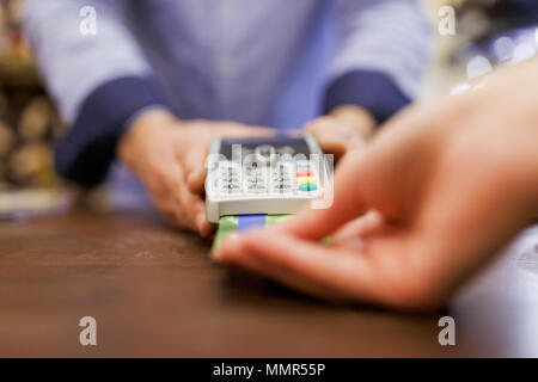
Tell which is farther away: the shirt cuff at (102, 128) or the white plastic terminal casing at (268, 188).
The shirt cuff

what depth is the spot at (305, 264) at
35.4 cm

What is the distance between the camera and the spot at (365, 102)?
69.4 cm

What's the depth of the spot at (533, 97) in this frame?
33.3 cm

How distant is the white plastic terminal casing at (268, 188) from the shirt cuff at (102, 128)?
24.7 cm

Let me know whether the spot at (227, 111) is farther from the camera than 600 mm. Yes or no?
Yes

